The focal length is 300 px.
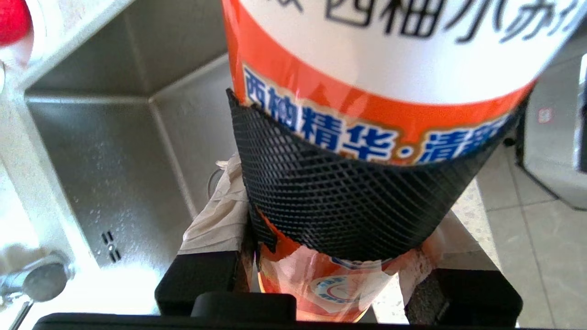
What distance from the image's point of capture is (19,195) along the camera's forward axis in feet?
1.448

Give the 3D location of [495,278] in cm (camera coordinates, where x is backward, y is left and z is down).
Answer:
(-8.0, -5.5, 3.0)

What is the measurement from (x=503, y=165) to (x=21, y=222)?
1.163 m

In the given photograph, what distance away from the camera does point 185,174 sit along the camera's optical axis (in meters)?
0.598

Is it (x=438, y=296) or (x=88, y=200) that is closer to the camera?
(x=438, y=296)

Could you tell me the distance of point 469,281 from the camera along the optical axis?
0.080 m

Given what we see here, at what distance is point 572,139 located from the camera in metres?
0.661

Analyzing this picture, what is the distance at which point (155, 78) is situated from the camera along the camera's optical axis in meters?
0.524

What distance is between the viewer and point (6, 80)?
398 millimetres

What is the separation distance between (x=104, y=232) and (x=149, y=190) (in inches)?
4.15

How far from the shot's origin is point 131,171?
52.4 centimetres

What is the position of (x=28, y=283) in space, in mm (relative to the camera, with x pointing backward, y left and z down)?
(-345, 312, 135)

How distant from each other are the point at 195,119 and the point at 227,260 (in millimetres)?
523

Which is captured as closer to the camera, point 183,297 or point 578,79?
point 183,297

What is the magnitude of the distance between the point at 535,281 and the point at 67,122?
1334 millimetres

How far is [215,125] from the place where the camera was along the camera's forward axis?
55.3 cm

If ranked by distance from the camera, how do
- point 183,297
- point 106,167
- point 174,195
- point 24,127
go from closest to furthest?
1. point 183,297
2. point 24,127
3. point 106,167
4. point 174,195
